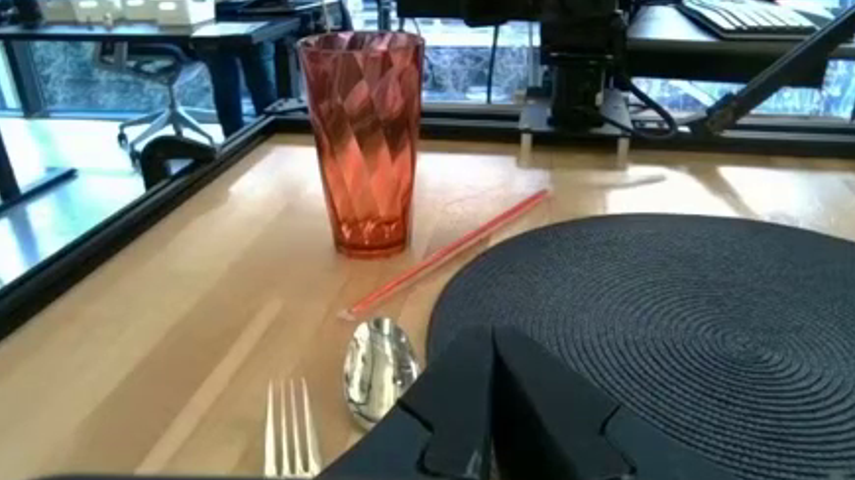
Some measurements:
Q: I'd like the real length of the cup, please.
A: 0.18 m
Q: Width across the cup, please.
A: 0.07 m
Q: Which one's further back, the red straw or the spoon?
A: the red straw
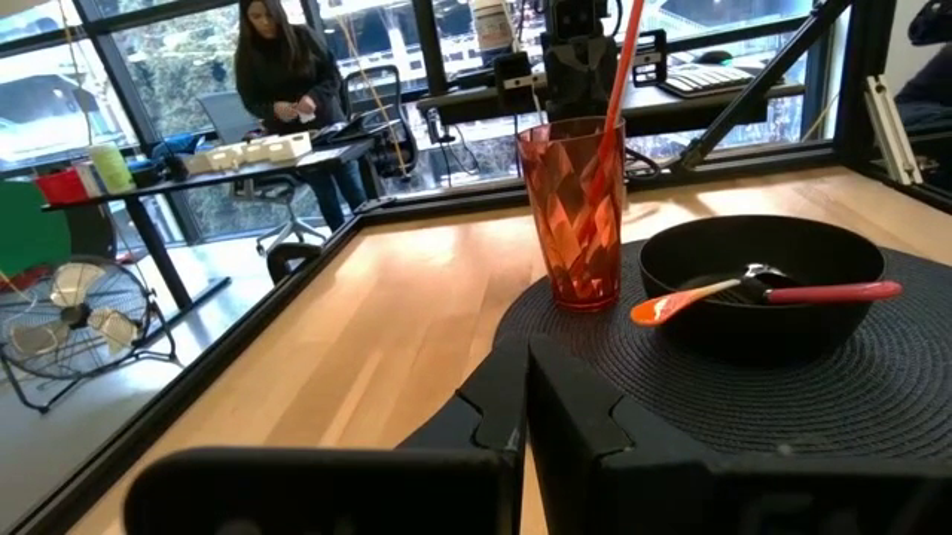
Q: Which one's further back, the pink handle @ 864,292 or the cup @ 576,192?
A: the cup
